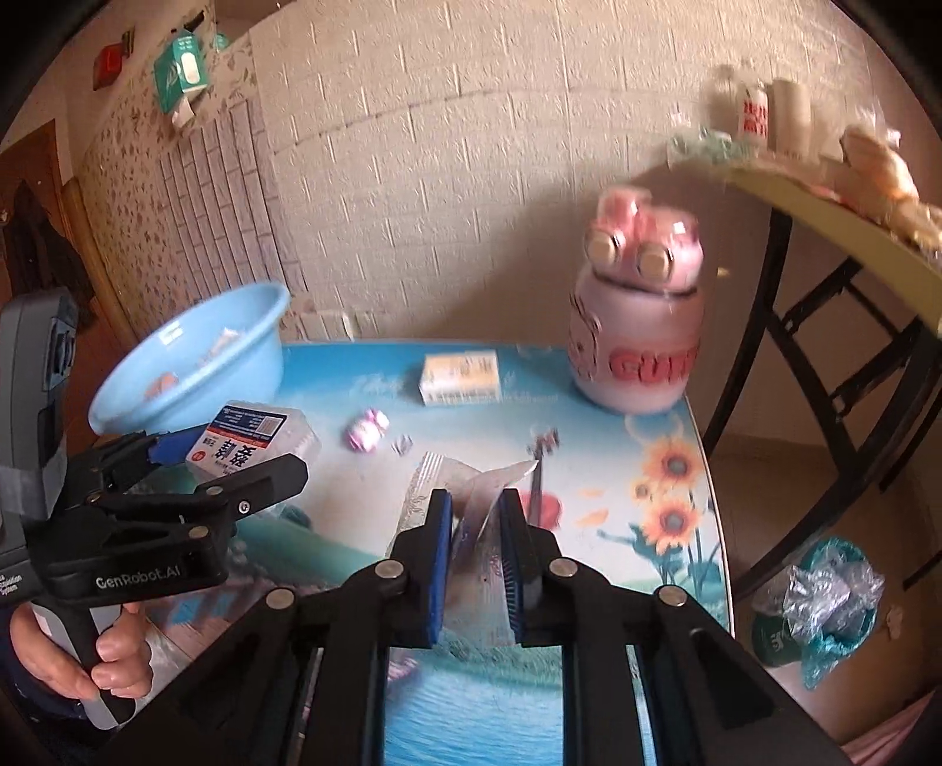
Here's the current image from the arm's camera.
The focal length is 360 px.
### Is the x-value of the white tissue pack seen at (463, 377) larger than that of the big pink bear bottle seen at (638, 318) in the image?
A: no
B: yes
A

### To help a person at the camera spot the small pink toy seen at (368, 429), should I tell them it's right or left of the big pink bear bottle seen at (638, 318)?
A: left
B: right
A

### If both were moved onto an empty tray, which would take up less of its surface, the white tissue pack seen at (463, 377) or the big pink bear bottle seen at (638, 318)?
A: the white tissue pack
B: the big pink bear bottle
A

